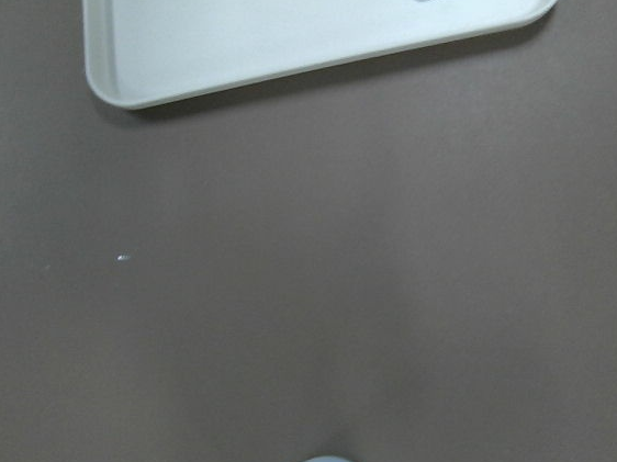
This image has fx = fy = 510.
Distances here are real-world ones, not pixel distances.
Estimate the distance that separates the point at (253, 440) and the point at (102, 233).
Roughly 6 inches
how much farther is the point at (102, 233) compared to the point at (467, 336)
Roughly 2 inches
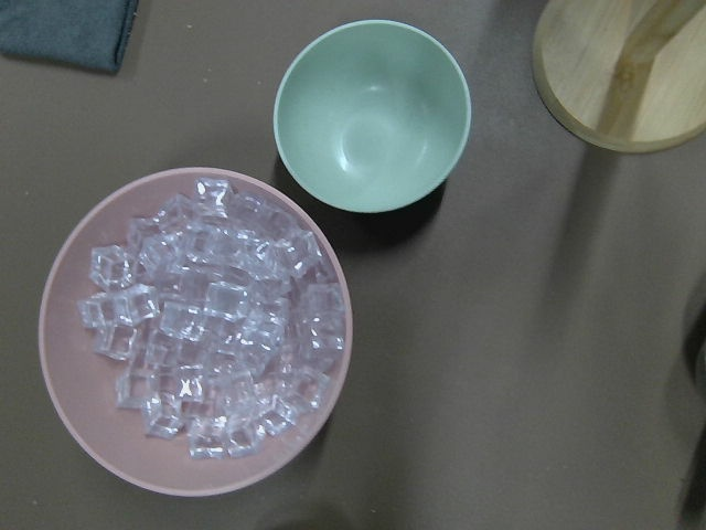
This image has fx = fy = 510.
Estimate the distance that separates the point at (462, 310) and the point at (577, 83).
Roughly 8 inches
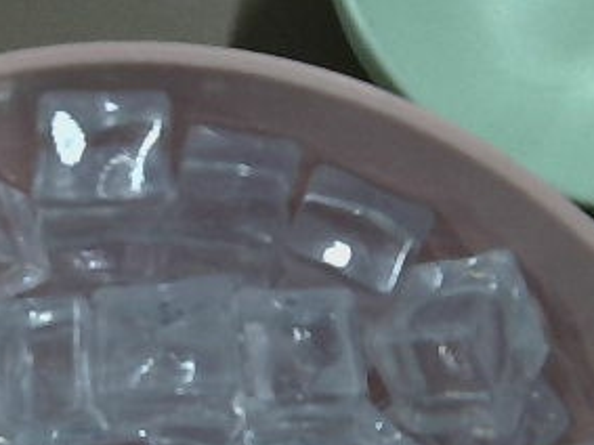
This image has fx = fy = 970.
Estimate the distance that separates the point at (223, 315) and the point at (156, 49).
Roughly 2 inches
